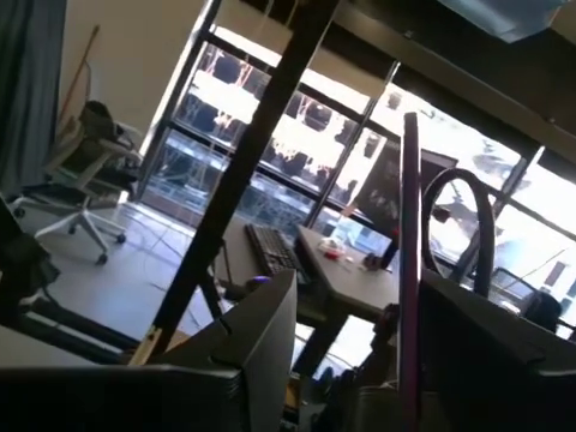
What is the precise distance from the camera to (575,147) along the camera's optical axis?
366.0cm

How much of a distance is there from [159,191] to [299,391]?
335.0cm

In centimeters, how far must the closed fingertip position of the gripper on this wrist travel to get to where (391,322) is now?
40.8

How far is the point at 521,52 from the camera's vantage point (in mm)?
3522

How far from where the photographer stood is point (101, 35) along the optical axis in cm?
341.7

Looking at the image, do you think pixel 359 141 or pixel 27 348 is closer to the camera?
pixel 27 348

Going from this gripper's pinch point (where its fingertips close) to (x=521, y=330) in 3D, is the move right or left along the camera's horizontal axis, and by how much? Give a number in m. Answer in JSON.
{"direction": "right", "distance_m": 0.021}

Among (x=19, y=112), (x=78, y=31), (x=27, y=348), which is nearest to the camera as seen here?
(x=27, y=348)

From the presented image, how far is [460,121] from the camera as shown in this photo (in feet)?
12.423

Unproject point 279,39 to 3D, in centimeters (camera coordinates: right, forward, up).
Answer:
(-7.5, 363.2, 164.4)

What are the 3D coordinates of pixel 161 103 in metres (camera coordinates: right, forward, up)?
(-1.131, 3.630, 1.015)

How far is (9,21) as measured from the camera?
248.1cm

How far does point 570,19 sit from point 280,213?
315.4 centimetres

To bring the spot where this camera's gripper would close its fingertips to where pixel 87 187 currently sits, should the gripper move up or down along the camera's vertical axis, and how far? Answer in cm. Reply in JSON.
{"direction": "up", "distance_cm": 20.5}

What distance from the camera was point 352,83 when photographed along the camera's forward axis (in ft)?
12.043

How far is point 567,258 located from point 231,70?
13.102 ft

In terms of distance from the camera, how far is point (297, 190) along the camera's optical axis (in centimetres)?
379.6

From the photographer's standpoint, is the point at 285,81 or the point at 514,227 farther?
the point at 514,227

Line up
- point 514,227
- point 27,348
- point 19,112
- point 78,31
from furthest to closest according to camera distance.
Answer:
point 514,227 > point 78,31 > point 19,112 > point 27,348

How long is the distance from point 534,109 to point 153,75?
3.617 m

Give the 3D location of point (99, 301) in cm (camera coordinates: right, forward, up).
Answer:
(-109.1, 236.6, -49.9)

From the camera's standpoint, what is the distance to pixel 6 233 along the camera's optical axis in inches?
25.74

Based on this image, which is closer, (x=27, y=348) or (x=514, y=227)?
(x=27, y=348)

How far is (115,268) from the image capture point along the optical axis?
9.238 feet

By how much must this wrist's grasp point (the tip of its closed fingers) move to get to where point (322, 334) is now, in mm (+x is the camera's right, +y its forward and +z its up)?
(87, 1078, -342)

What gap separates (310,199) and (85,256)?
194.1 centimetres

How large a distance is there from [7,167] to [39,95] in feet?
1.818
